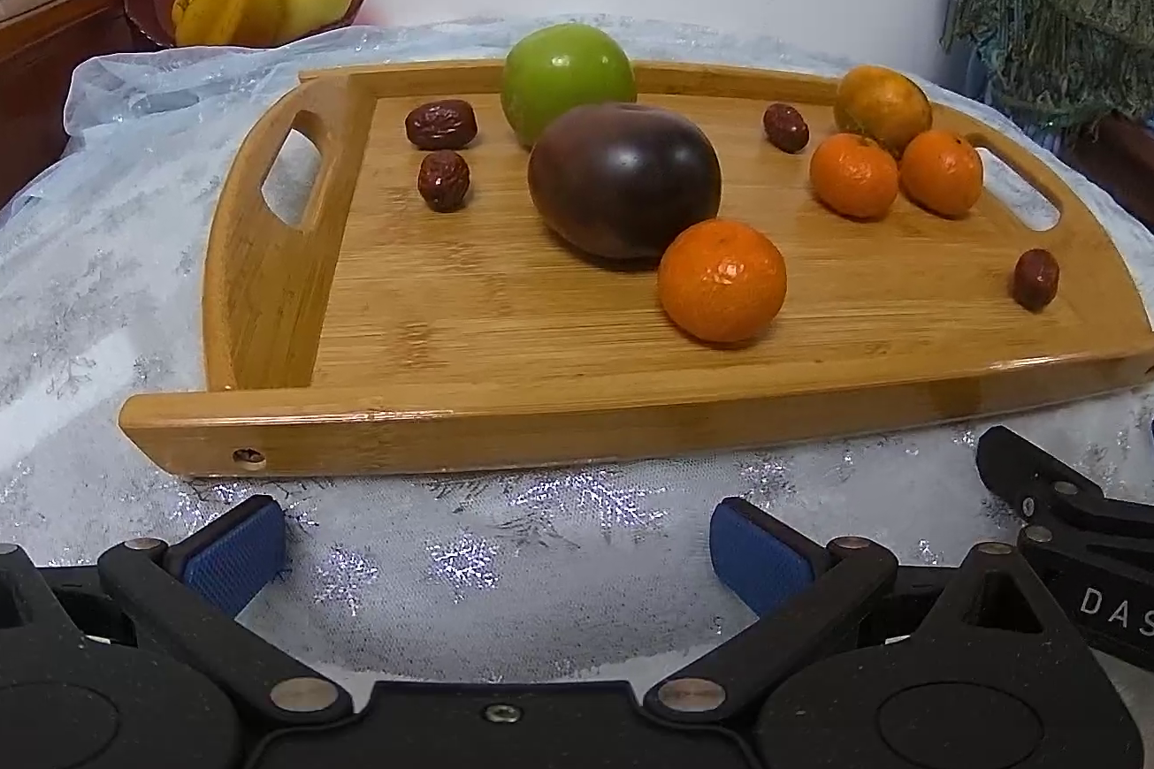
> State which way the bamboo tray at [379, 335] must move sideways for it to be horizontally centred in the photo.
right
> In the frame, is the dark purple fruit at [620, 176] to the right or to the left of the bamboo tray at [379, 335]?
right
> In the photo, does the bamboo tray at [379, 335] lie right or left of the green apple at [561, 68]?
left
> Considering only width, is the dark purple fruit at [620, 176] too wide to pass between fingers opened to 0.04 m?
yes
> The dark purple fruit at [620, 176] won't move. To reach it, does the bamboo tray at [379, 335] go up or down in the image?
up
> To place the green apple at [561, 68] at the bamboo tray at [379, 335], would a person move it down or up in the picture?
down
